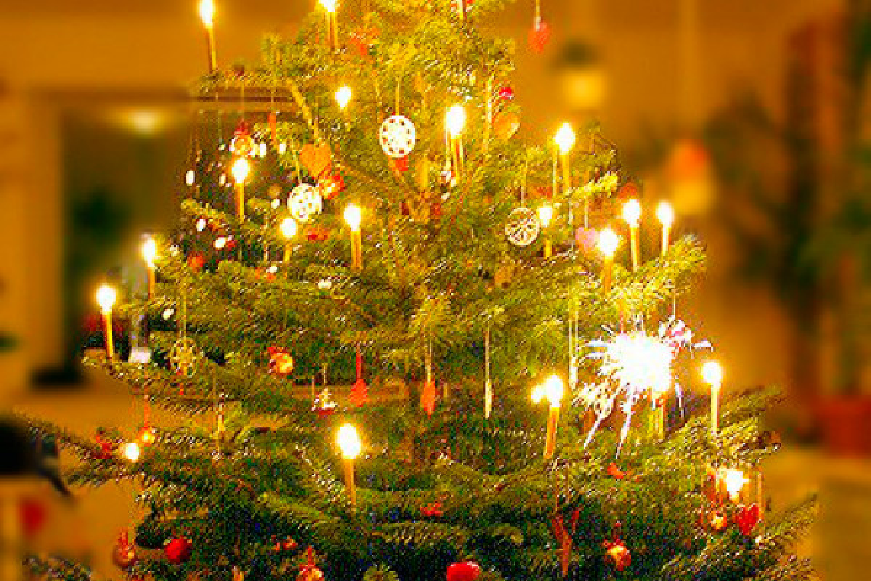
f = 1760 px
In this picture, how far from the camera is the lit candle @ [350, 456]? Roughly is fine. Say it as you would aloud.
Two hundred thirty centimetres

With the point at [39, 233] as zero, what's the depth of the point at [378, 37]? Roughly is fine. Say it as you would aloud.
One hundred twenty-one centimetres

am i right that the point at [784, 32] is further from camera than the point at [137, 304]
No

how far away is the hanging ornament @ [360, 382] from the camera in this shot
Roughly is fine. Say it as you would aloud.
Two hundred fifty-one centimetres

